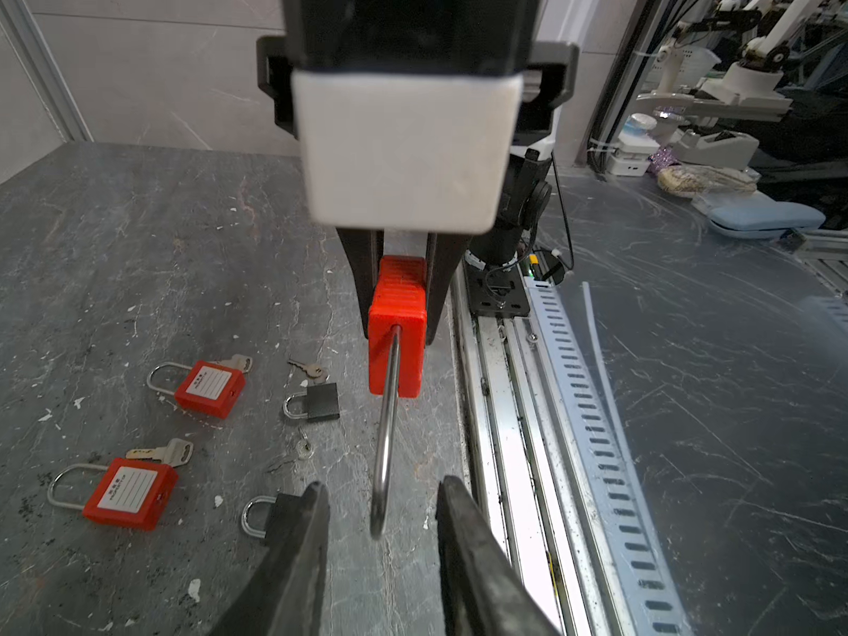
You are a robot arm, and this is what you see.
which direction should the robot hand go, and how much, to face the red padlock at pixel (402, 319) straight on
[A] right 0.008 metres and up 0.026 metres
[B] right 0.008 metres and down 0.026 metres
[A]

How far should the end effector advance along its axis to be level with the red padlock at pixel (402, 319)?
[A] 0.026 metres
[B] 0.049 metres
[B]

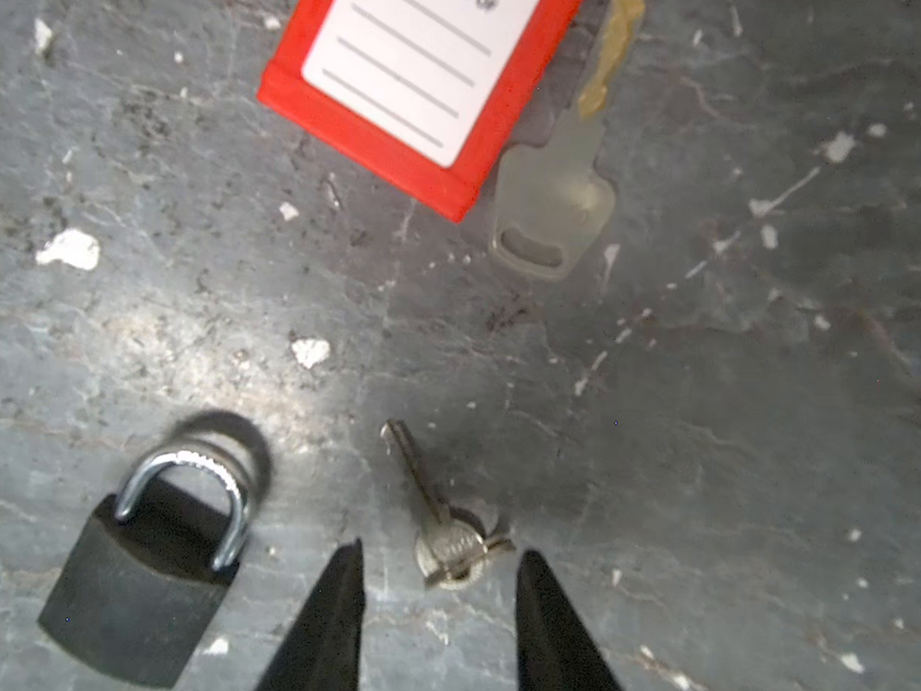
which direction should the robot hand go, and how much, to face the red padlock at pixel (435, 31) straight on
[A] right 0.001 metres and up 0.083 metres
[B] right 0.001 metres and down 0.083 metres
[A]

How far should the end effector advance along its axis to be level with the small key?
0.018 metres

